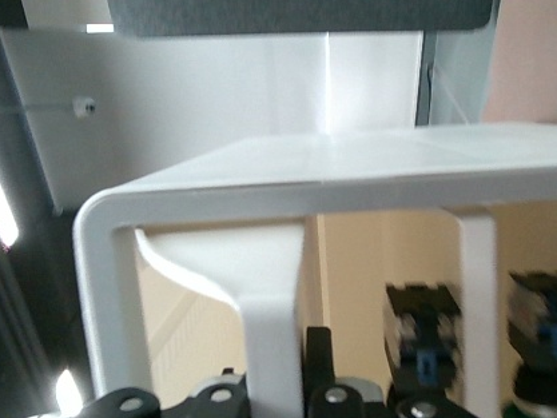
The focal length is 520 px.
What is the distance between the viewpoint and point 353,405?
11.6cm

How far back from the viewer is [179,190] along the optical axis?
0.174 meters

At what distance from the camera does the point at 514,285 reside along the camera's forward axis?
0.251 m

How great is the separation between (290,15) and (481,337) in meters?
2.636

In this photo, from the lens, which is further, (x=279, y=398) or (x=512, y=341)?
(x=512, y=341)

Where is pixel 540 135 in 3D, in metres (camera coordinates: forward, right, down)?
(0.300, 0.160, -0.045)

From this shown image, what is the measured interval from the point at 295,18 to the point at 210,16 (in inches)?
17.12

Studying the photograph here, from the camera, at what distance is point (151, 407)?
0.378ft

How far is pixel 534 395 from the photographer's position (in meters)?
0.245

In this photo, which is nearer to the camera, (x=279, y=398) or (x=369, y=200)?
(x=279, y=398)

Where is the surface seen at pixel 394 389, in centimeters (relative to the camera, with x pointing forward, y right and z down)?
(23.9, 5.4, 8.3)

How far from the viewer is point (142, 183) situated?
0.627 ft

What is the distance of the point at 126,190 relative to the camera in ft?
0.580

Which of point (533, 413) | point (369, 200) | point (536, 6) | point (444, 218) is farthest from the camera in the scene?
point (536, 6)

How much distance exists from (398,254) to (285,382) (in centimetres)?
19.9

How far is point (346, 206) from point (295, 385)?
64 millimetres

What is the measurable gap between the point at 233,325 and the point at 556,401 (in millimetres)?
161

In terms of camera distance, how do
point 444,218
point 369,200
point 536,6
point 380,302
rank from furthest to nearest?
point 536,6 → point 380,302 → point 444,218 → point 369,200

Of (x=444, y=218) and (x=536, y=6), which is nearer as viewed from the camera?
(x=444, y=218)

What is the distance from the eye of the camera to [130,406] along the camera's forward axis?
0.383 feet

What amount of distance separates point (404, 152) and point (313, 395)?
143 millimetres

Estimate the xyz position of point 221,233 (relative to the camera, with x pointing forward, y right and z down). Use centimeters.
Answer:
(18.6, -2.0, 0.8)

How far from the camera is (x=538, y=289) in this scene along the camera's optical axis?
238 mm
